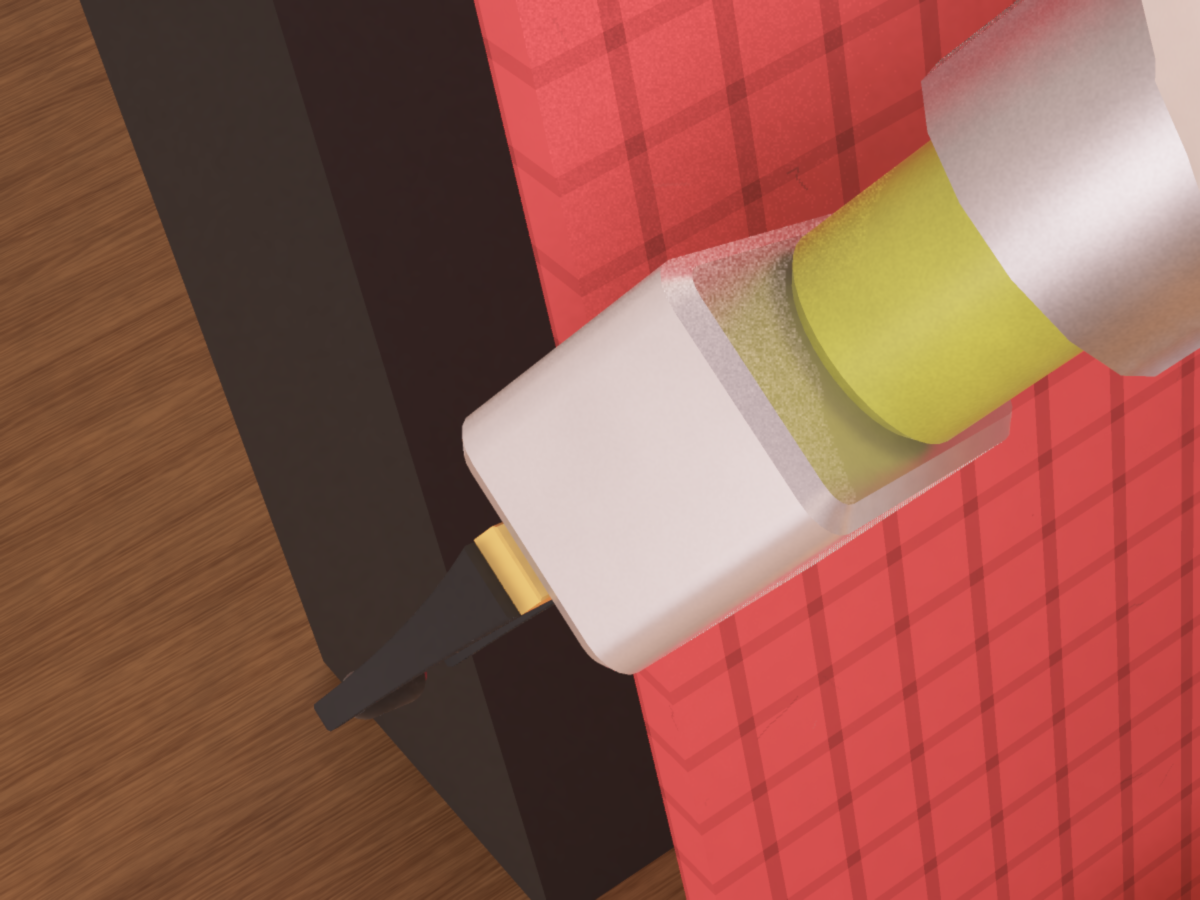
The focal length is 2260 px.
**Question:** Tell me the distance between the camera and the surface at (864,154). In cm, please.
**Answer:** 55.5

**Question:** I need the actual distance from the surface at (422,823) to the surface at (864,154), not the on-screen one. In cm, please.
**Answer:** 143.3

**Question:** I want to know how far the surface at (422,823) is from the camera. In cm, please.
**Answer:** 191.8

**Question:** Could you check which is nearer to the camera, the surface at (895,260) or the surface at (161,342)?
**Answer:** surface at (895,260)

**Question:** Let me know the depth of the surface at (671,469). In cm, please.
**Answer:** 39.2

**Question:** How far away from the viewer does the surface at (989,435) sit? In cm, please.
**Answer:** 44.9

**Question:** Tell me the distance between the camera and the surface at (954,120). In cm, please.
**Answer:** 37.9

